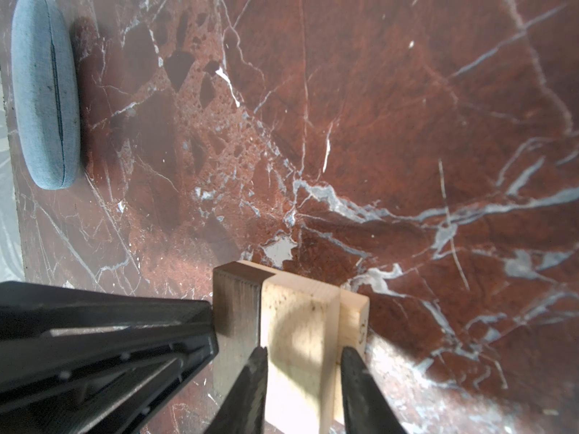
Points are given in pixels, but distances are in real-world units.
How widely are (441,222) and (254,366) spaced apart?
8.1 cm

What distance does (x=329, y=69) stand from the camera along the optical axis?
0.106 meters

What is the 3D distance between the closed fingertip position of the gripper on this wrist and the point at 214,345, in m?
0.038

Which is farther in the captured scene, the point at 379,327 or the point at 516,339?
the point at 379,327

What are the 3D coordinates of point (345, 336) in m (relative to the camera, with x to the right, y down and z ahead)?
(0.022, 0.045, 0.096)

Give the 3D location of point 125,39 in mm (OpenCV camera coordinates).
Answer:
(-125, -127, 195)

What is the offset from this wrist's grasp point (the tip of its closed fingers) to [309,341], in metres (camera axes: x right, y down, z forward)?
(0.004, -0.008, -0.005)

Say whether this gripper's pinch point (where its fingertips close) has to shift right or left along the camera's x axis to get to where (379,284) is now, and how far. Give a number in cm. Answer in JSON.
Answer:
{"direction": "right", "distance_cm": 3.5}

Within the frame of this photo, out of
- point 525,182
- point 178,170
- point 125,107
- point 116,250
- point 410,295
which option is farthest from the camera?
point 116,250

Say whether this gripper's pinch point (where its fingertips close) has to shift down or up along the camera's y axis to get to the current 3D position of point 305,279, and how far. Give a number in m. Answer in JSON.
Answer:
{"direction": "up", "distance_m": 0.027}

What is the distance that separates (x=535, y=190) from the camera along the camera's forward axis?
7.2 cm

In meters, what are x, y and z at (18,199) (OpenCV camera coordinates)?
(-0.439, -0.027, 0.421)

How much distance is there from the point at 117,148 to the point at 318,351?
22.9cm

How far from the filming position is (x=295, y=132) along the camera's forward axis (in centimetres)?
11.8

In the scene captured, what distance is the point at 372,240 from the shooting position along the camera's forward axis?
10.2cm

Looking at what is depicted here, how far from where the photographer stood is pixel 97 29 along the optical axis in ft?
0.717

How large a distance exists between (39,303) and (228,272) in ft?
0.221

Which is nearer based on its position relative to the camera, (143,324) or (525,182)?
(525,182)

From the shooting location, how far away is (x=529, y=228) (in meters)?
0.073

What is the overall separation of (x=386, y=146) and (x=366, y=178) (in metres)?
0.014

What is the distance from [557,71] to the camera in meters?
0.068

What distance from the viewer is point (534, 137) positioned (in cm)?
7.1

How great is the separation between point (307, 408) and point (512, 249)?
89 millimetres

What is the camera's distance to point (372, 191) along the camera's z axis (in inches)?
3.95

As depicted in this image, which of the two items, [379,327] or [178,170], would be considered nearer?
[379,327]

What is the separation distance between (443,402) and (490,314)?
3.9cm

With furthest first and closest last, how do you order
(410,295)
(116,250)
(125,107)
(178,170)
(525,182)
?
(116,250), (125,107), (178,170), (410,295), (525,182)
